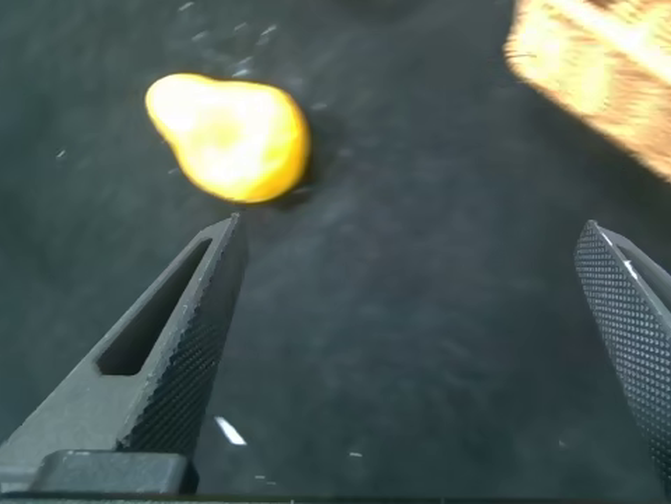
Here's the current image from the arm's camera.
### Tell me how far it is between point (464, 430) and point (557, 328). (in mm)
About 72 millimetres.

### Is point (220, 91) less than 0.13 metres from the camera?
no

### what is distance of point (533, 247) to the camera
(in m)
The camera is 0.241 metres from point (533, 247).

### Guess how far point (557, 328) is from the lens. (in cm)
Maybe 22.8 centimetres.

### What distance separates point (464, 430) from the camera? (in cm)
23.1 centimetres, roughly.

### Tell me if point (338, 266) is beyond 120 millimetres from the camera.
yes

